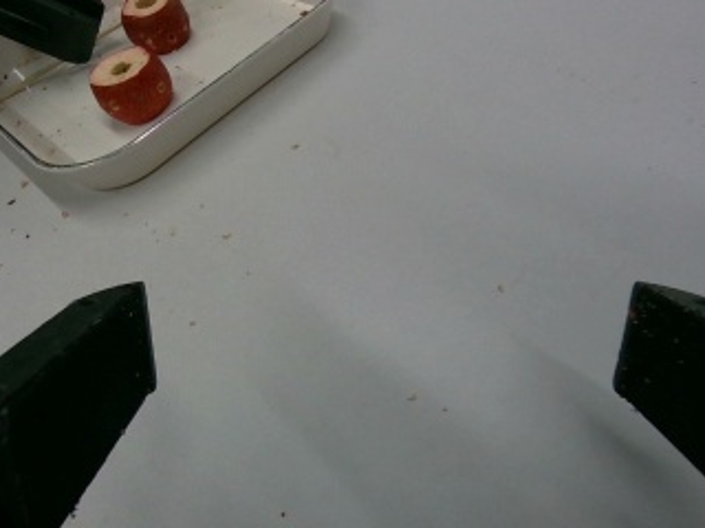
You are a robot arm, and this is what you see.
viewer distance to the crumb-speckled table near (490,185) (cm) = 14.9
viewer distance to the spot at (448,302) (cm) = 12.8
viewer distance to the spot at (373,359) (cm) = 12.2
viewer distance to the spot at (298,361) (cm) = 12.5
viewer distance to the spot at (485,205) (cm) = 14.5
viewer distance to the spot at (49,313) (cm) = 14.6
the spot at (697,249) z distance from camera (cm) = 12.6
